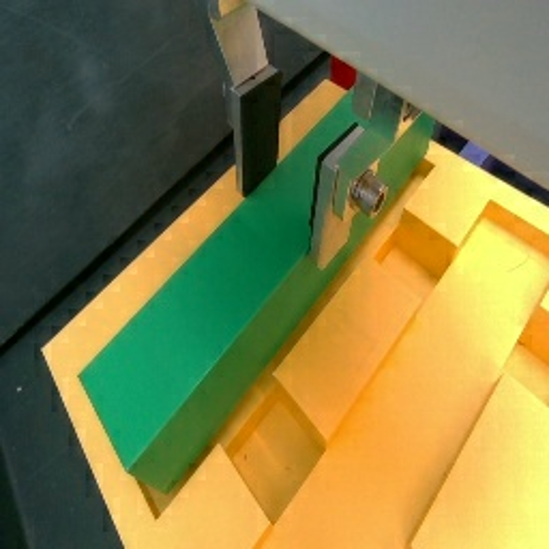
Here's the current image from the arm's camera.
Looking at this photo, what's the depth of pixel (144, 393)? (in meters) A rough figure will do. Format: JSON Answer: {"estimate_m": 0.12}
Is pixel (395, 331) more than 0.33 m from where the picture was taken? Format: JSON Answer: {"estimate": false}
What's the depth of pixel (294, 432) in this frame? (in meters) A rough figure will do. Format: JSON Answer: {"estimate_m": 0.17}
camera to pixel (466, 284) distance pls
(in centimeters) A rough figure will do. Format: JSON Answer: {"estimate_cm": 17}
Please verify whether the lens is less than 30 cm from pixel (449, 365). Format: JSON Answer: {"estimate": true}
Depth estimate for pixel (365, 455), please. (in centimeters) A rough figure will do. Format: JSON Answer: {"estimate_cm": 14}
